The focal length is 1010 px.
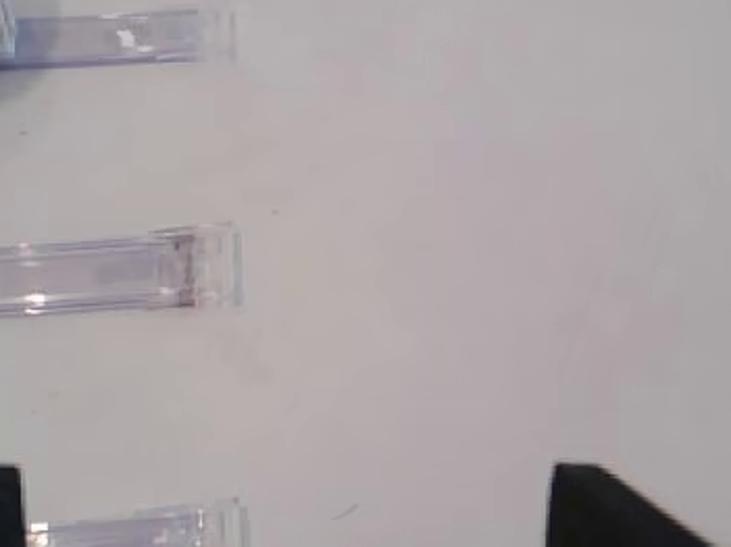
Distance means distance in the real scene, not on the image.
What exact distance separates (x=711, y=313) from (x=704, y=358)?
0.073 feet

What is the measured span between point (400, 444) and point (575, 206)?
137 mm

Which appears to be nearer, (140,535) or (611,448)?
(140,535)

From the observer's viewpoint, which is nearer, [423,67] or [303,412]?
[303,412]

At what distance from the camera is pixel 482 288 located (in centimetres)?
40.5

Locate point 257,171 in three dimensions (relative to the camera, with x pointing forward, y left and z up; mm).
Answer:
(440, 47, 44)

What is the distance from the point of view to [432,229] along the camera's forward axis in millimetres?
423

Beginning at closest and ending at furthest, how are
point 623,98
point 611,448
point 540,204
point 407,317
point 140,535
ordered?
1. point 140,535
2. point 611,448
3. point 407,317
4. point 540,204
5. point 623,98

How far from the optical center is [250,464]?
0.351 m

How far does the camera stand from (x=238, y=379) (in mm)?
373

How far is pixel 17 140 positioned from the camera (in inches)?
17.57

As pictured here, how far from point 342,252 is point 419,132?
7.8 centimetres

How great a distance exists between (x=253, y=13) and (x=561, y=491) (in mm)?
426

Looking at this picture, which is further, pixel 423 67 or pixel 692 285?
pixel 423 67

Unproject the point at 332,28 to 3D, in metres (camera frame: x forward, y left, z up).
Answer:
(0.501, 0.017, 0.119)

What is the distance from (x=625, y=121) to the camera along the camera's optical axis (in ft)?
1.532

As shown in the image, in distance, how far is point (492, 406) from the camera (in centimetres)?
37.0

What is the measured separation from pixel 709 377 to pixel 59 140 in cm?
28.6

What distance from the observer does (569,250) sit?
41.9 centimetres

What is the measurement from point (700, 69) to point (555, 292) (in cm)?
15.4

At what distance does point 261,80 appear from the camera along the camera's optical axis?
477 mm

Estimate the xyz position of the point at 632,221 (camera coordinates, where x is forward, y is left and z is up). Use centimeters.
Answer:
(43.0, -10.9, 2.1)

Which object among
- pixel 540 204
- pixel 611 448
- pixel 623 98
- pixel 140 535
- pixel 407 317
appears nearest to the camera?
pixel 140 535
